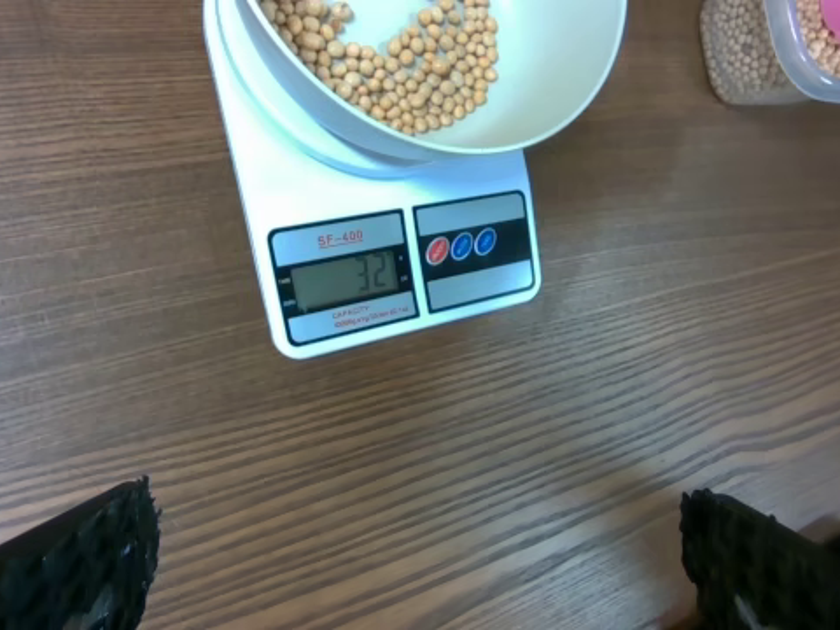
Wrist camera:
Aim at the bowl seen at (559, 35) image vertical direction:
Up.
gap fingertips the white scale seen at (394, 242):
20 cm.
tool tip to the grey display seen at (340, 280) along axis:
18 cm.
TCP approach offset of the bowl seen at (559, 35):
22 cm.
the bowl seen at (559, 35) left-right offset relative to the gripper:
Right 6 cm.
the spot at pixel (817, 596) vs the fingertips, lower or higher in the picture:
Lower.
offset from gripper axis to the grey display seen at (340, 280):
Left 4 cm and down 3 cm.
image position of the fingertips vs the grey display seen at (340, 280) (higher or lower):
Lower.
